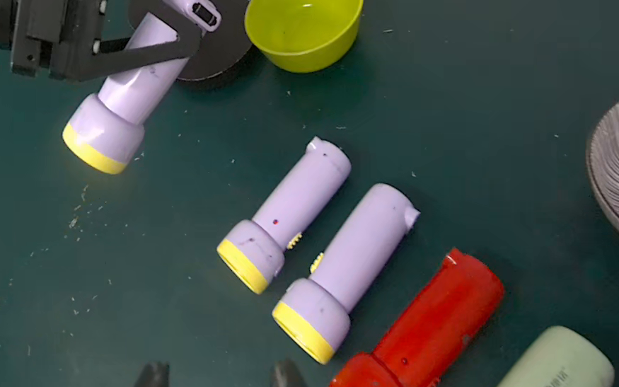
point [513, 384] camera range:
30.9 centimetres
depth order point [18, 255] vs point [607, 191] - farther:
point [18, 255]
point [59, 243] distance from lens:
44.3 centimetres
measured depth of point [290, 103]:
46.5 centimetres
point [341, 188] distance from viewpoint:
41.7 centimetres
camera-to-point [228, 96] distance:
48.4 centimetres
